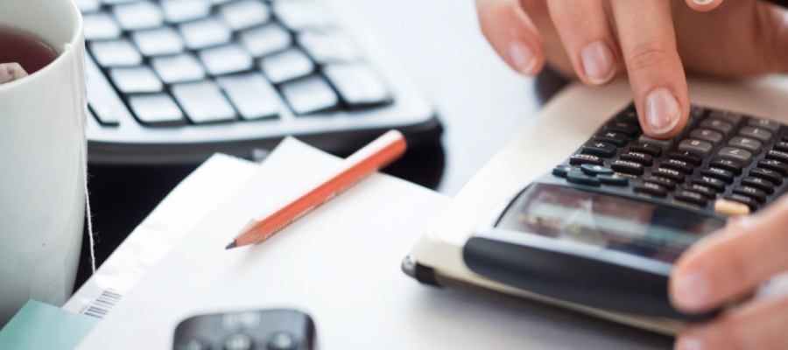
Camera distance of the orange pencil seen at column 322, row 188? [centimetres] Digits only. 31
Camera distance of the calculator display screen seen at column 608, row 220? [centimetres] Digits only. 27
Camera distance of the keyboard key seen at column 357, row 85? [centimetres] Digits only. 37
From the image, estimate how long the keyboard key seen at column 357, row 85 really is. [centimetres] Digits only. 3
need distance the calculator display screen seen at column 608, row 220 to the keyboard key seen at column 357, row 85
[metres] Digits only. 0.14
